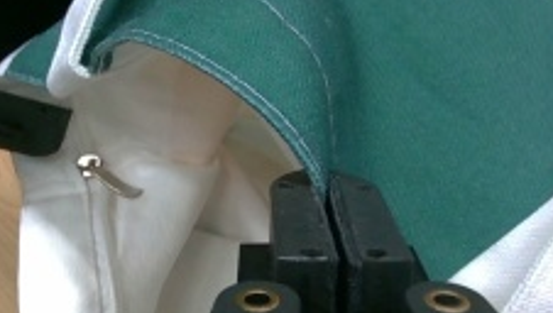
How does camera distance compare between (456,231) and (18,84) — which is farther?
(18,84)

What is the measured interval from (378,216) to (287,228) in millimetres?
16

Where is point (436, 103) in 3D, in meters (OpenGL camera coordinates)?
(0.051, 0.017, -0.172)

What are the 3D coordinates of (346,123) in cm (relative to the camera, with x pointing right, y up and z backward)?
(2.1, 1.0, -15.8)

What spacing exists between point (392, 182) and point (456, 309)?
0.312 ft

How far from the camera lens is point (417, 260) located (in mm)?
84

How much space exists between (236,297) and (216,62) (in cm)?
5.4

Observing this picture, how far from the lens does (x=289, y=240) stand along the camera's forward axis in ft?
0.272

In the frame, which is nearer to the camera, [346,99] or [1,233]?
[346,99]

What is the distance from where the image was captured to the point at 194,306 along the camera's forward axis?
24.4cm

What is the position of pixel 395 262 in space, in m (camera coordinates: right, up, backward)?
(0.017, -0.016, -0.077)

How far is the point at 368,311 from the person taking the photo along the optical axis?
0.077 meters

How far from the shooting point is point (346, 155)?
0.155 m

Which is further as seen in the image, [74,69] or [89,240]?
[89,240]

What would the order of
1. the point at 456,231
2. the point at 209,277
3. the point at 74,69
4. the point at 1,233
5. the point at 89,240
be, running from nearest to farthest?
the point at 456,231, the point at 74,69, the point at 89,240, the point at 209,277, the point at 1,233

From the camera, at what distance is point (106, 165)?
8.76 inches

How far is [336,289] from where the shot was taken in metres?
0.084

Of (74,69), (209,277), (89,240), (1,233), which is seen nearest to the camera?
(74,69)

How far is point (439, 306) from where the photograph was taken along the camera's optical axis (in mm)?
68

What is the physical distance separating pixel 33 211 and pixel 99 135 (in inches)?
1.62

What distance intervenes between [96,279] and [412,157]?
4.87 inches

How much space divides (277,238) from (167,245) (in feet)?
0.483

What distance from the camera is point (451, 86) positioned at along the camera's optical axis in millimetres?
174
